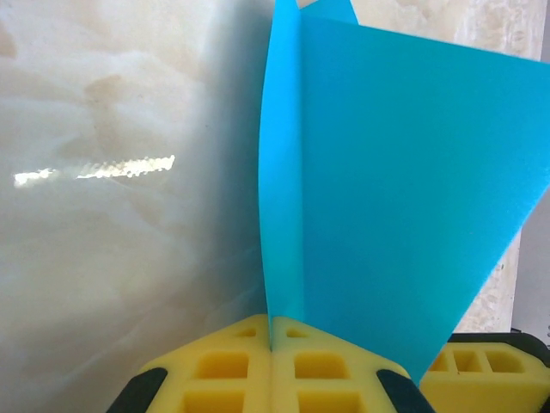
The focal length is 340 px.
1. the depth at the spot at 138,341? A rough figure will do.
8 cm
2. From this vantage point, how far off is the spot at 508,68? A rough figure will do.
7 cm
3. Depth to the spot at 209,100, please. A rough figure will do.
9 cm
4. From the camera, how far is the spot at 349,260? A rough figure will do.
10 cm
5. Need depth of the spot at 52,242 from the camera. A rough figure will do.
6 cm
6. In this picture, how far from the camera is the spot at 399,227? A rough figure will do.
9 cm
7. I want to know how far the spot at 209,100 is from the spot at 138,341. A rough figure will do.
6 cm
